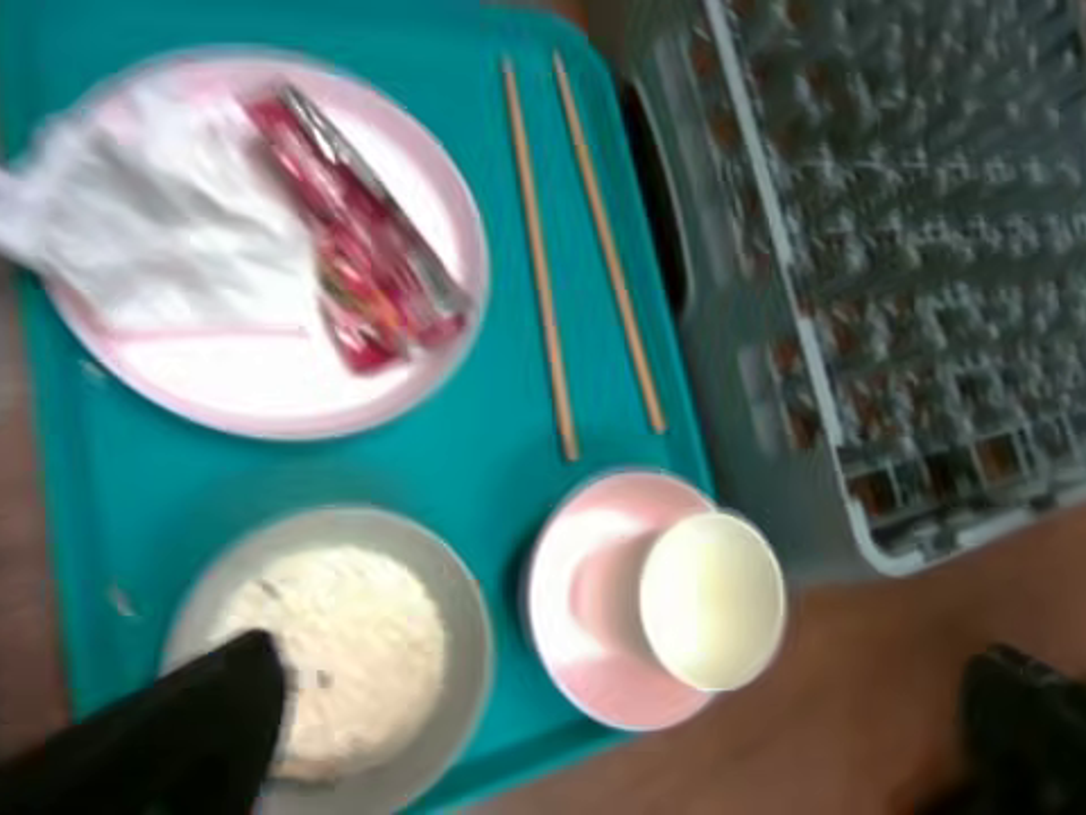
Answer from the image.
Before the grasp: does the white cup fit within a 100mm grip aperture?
Yes

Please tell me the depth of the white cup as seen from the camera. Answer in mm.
336mm

